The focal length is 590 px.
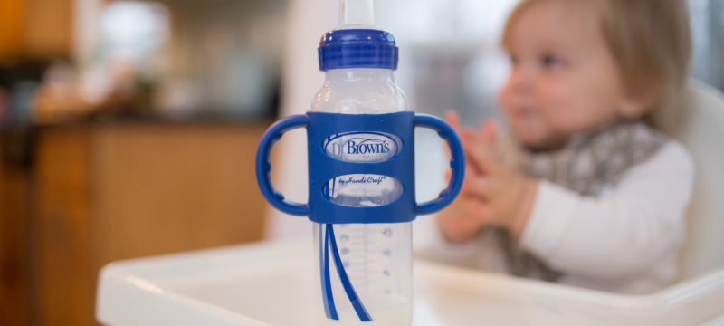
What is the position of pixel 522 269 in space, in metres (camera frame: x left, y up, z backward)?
(-0.22, -0.14, -0.80)

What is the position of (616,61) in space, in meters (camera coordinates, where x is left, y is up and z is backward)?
(-0.33, 0.13, -0.76)

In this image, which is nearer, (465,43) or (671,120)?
(671,120)

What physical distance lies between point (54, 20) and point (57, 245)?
6.68ft

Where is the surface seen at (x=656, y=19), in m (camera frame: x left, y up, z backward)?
(-0.37, 0.18, -0.75)

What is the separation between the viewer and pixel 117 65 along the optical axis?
2902 millimetres

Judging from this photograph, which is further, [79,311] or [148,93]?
[148,93]

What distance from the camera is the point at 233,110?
2.34 m

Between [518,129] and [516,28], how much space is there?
142 millimetres

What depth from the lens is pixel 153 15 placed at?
3.34 metres

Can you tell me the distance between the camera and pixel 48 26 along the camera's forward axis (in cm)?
366

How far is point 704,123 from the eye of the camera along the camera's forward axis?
78 cm

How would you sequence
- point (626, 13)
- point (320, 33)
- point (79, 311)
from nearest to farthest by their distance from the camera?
1. point (626, 13)
2. point (320, 33)
3. point (79, 311)

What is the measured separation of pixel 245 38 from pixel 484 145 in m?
1.95

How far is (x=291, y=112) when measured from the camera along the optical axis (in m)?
1.82

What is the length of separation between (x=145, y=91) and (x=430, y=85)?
136 centimetres

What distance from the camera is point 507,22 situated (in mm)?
842

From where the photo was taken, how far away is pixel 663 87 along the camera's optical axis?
756 millimetres

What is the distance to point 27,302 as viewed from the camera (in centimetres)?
254

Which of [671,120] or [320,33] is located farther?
[320,33]

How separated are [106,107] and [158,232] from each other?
0.79m

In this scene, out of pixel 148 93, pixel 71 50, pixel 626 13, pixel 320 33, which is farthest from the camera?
pixel 71 50

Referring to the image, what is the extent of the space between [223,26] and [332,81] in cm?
221
